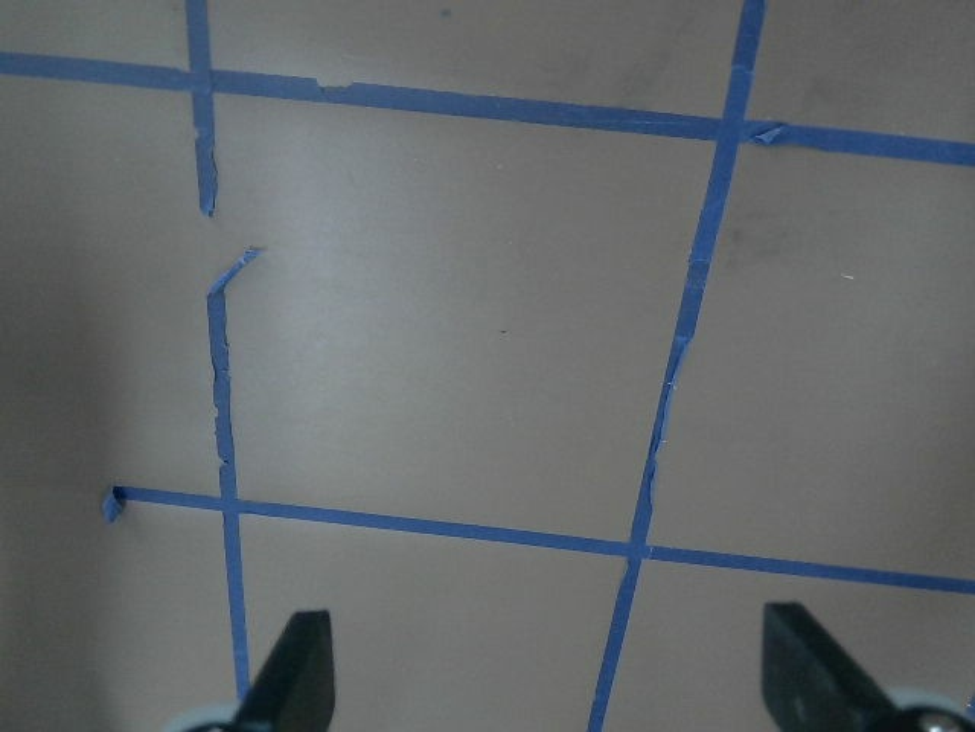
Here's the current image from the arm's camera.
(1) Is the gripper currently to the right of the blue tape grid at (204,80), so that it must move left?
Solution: yes
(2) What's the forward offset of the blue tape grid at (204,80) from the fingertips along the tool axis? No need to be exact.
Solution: Roughly 7 in ahead of the tips.
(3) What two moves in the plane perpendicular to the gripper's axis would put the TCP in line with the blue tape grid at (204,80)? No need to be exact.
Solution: The gripper should go 6 in to the left and 7 in up.
